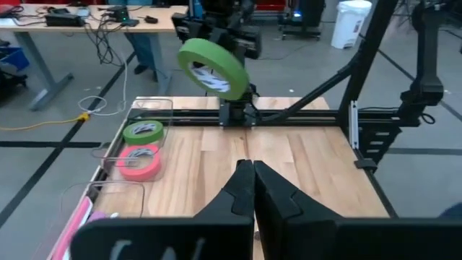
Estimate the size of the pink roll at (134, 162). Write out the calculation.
Actual span ≈ 12.4 cm
Opposite edges: (116, 162), (159, 162)
Span in pixels = 159 - 116 = 43 px
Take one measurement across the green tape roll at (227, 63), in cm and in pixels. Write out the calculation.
Actual span ≈ 11.3 cm
Opposite edges: (182, 46), (244, 89)
Span in pixels = sqrt((244 - 182)^2 + (89 - 46)^2) = 75 px
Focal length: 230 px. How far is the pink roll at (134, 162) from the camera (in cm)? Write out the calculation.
Depth = focal length * actual span / span in pixels = 230 * 12.4 / 43 = 66.3 cm
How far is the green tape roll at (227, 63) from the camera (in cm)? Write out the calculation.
Depth = focal length * actual span / span in pixels = 230 * 11.3 / 75 = 34.7 cm
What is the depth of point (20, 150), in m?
1.870
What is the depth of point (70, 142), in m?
1.958
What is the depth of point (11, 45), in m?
2.834
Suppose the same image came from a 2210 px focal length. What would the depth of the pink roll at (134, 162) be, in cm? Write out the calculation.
Depth = focal length * actual span / span in pixels = 2210 * 12.4 / 43 = 637.3 cm
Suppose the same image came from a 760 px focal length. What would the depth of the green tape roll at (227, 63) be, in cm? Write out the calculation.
Depth = focal length * actual span / span in pixels = 760 * 11.3 / 75 = 114.5 cm
